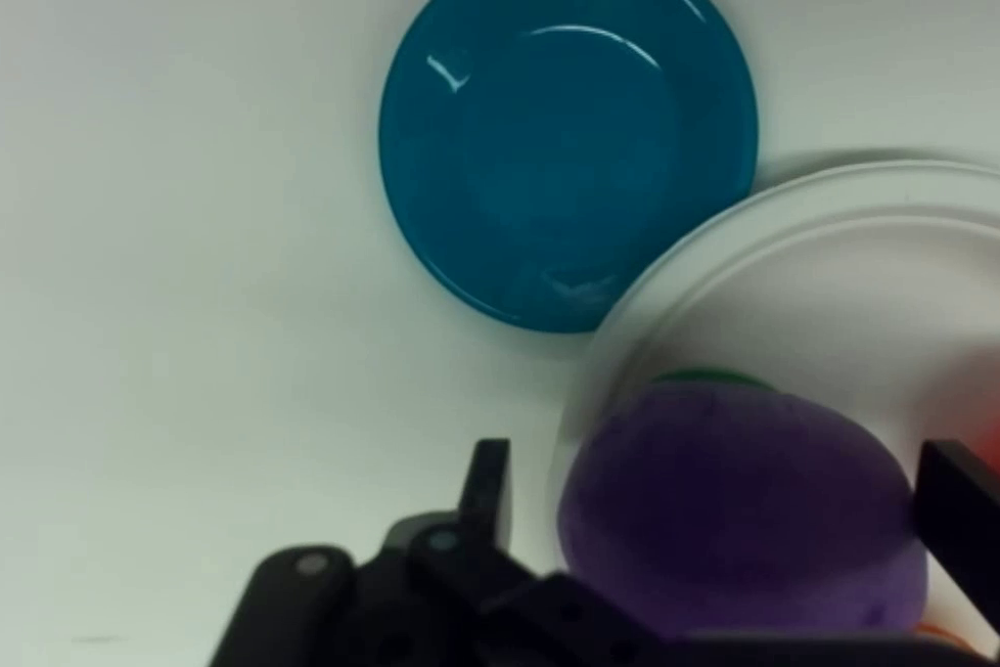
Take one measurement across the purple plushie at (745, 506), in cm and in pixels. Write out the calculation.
Actual size: about 7.7 cm
Opposite edges: (559, 512), (908, 501)
Apparent size = sqrt((908 - 559)^2 + (512 - 501)^2) = 349 px
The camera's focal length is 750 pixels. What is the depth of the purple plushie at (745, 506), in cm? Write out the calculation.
Distance from the camera = focal length * actual size / apparent size = 750 * 7.7 / 349 = 16.5 cm
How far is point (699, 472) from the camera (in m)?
0.160
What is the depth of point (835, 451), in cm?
16.3
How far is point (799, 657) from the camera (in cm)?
9.3
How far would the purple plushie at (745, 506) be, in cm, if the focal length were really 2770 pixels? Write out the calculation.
Distance from the camera = focal length * actual size / apparent size = 2770 * 7.7 / 349 = 61.1 cm
